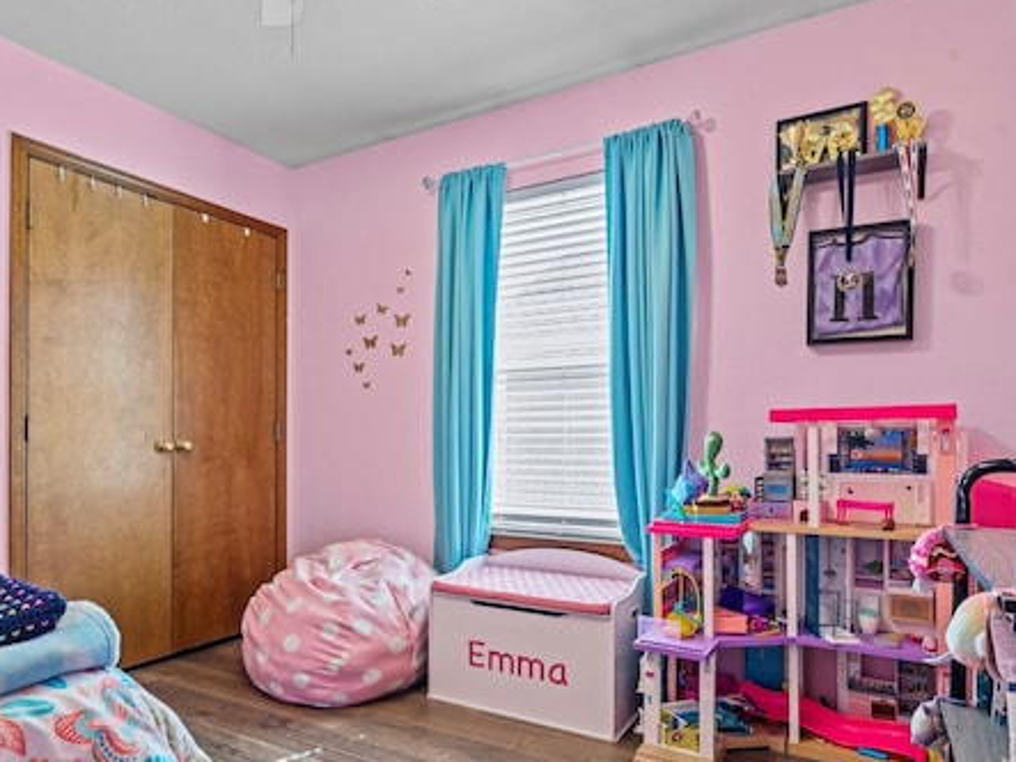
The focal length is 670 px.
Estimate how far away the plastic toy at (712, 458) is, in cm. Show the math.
Edges: (706, 433), (720, 493)
Real span ≈ 20.1 cm
Span in pixels = √((720 − 706)² + (493 − 433)²) = 62 px
Depth = focal length × real span ÷ span in pixels = 670 × 20.1 ÷ 62 = 217.2 cm
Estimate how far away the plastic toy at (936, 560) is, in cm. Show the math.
Edges: (936, 526), (936, 582)
Real span ≈ 10.9 cm
Span in pixels = 582 − 526 = 56 px
Depth = focal length × real span ÷ span in pixels = 670 × 10.9 ÷ 56 = 130.4 cm
